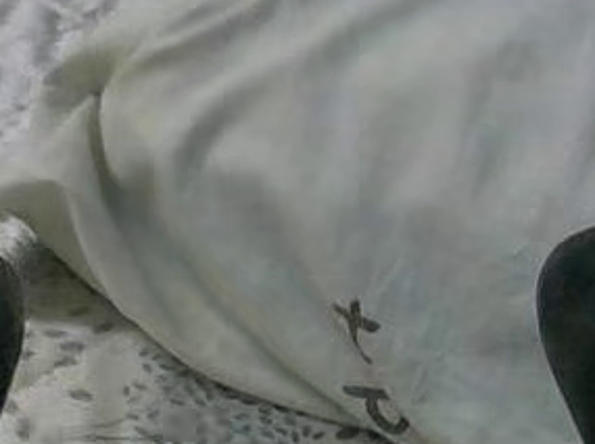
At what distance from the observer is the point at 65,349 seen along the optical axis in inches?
12.55

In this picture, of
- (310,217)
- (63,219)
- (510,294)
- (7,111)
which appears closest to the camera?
(510,294)

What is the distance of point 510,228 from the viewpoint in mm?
227

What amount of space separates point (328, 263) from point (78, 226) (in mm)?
97

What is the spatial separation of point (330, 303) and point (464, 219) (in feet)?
0.163

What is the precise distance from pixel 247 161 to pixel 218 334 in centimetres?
6.6

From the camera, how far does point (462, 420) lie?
0.238 metres

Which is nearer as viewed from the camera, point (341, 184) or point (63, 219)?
point (341, 184)

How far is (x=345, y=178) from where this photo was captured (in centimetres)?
25.3

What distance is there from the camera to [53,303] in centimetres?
34.1

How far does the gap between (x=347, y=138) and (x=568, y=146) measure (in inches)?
2.47

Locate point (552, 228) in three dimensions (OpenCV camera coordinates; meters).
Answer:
(0.064, 0.002, 0.221)

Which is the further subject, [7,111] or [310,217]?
[7,111]

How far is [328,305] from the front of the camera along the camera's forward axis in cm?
26.0

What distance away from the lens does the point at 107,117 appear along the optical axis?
0.303 meters

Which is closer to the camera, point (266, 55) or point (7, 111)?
point (266, 55)

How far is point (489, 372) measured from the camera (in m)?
0.231

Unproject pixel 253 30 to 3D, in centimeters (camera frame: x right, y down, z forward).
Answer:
(-1.5, -6.3, 28.1)

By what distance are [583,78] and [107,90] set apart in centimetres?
16.3

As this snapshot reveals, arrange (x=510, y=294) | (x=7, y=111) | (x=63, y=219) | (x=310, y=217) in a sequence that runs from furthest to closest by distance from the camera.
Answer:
1. (x=7, y=111)
2. (x=63, y=219)
3. (x=310, y=217)
4. (x=510, y=294)

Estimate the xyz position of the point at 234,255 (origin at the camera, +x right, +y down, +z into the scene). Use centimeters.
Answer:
(-2.1, 1.1, 27.8)

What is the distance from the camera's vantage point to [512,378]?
22.8 cm

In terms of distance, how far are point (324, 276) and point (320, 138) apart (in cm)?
4.2
